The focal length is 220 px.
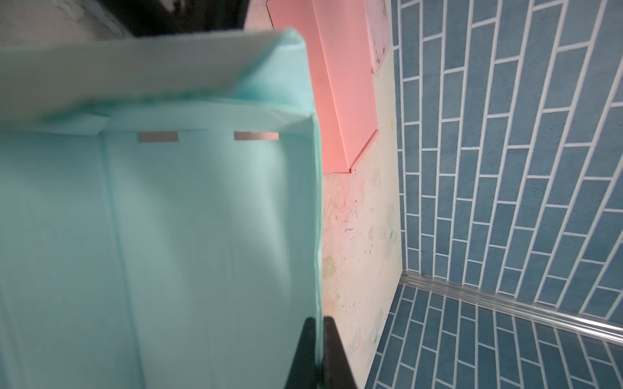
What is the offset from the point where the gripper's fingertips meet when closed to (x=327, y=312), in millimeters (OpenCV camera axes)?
(16, 94, 219)

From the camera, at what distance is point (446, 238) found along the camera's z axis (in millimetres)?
643

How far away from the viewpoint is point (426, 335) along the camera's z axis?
0.62 metres

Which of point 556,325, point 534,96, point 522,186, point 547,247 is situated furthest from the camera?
point 556,325

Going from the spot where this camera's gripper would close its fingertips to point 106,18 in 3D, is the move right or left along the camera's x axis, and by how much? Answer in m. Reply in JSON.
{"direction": "left", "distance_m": 0.096}

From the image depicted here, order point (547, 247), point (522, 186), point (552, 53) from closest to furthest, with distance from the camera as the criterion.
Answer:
1. point (552, 53)
2. point (522, 186)
3. point (547, 247)

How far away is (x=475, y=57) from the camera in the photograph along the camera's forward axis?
1.398 ft

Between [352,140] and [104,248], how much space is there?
21.2 cm

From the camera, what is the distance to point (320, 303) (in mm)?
90

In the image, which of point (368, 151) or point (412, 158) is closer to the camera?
point (368, 151)

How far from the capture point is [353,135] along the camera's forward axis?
0.786 feet

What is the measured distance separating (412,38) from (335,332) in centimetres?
56.8

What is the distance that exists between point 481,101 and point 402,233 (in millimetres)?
394

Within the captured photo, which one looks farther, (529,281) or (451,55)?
(529,281)

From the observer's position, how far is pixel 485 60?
0.42 meters

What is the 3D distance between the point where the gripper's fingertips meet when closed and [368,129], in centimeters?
23.5

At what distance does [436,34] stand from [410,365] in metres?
0.72

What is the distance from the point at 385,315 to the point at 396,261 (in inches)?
5.65

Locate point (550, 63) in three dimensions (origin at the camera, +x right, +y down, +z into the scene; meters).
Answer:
(0.404, -0.229, 0.381)

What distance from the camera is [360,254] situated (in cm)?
40.6

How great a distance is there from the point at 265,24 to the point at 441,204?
58.4cm

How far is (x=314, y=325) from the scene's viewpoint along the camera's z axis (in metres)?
0.09

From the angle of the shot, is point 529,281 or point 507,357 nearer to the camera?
point 507,357

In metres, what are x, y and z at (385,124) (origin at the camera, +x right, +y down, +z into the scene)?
(0.146, -0.156, 0.464)

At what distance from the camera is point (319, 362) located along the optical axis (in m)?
0.07

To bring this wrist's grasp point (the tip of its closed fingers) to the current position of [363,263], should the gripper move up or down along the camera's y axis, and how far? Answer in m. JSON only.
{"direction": "down", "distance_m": 0.058}

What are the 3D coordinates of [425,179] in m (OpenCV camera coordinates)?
(0.292, -0.060, 0.591)
